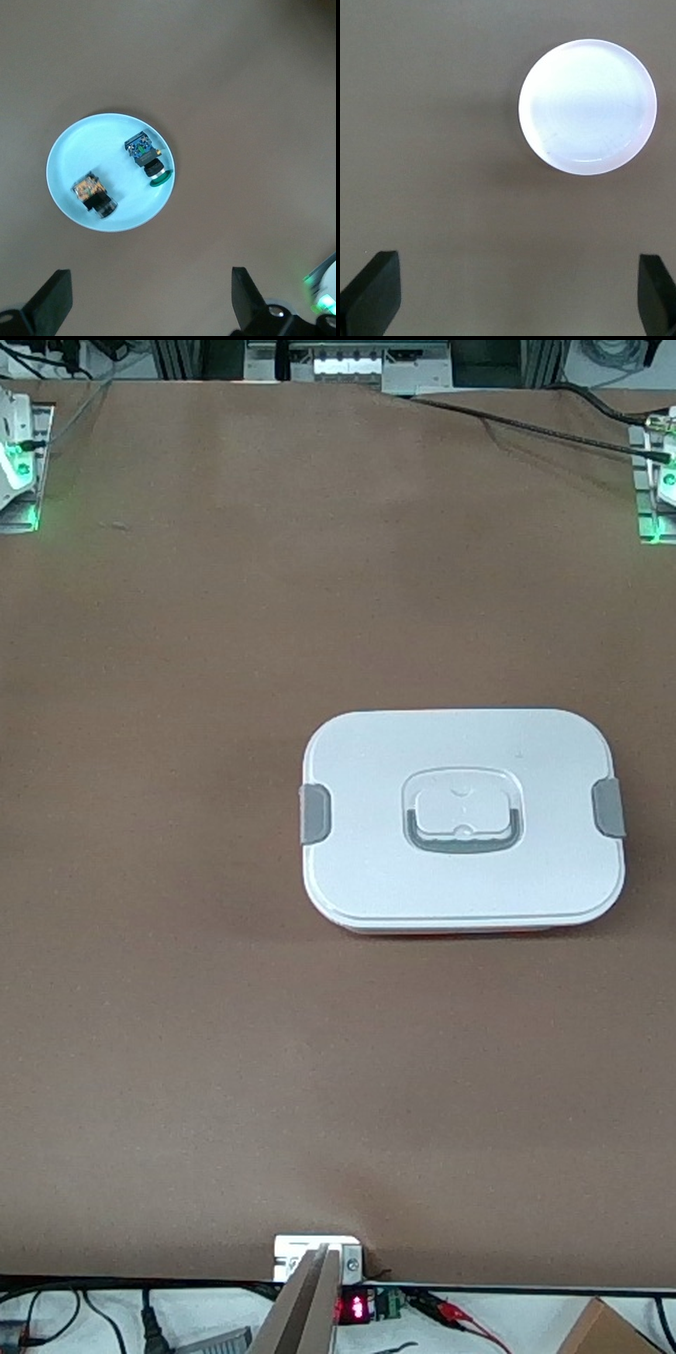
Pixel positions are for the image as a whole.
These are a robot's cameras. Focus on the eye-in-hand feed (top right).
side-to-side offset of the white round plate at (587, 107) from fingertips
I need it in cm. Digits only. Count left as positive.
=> -6.6
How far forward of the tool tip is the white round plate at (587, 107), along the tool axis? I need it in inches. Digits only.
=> 15.8
